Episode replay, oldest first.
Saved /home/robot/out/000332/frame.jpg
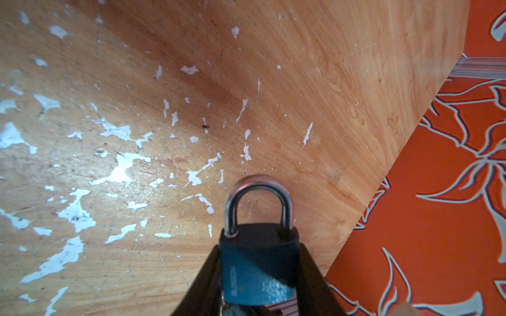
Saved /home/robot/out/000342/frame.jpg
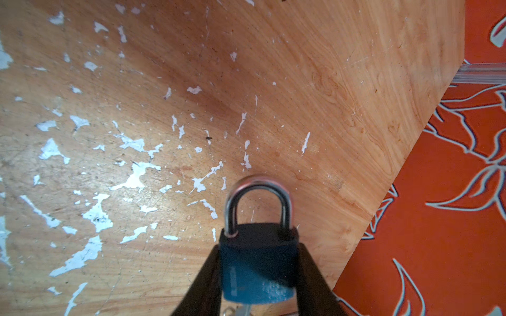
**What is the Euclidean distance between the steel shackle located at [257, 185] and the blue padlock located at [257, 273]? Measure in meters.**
0.038 m

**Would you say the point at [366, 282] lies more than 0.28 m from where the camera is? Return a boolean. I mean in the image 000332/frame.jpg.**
true

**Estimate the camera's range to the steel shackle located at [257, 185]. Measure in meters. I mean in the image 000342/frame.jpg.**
0.077 m

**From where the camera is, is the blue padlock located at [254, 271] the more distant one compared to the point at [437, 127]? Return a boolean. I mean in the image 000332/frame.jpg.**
false

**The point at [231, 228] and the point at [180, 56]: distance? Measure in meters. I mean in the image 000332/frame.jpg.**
0.111 m

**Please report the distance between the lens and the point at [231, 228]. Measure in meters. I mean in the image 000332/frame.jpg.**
0.084 m

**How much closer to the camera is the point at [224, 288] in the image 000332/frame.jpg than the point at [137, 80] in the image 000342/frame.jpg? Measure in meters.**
0.045 m

